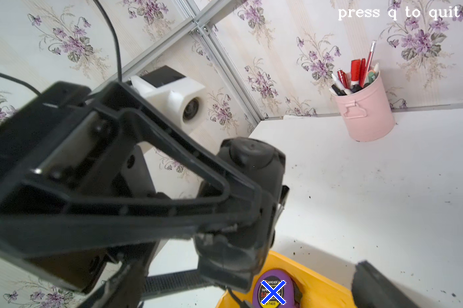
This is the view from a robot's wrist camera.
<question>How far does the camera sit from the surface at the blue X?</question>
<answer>12.7 inches.</answer>
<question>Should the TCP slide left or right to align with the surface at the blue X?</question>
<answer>Right.</answer>
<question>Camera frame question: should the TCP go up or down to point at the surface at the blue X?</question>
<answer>Down.</answer>
